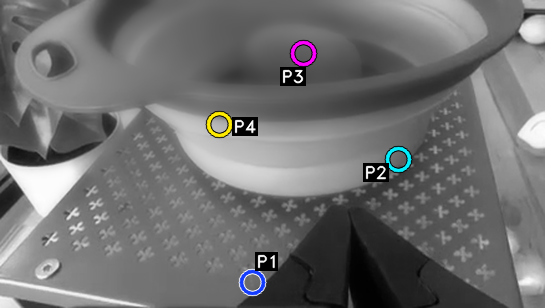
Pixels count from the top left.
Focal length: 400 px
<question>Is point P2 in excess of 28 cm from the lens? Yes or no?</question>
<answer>No</answer>
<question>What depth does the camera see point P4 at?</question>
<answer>14.3 cm</answer>
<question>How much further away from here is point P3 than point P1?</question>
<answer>5.0 cm</answer>
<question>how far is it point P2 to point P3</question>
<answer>7.4 cm</answer>
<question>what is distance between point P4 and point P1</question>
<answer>6.5 cm</answer>
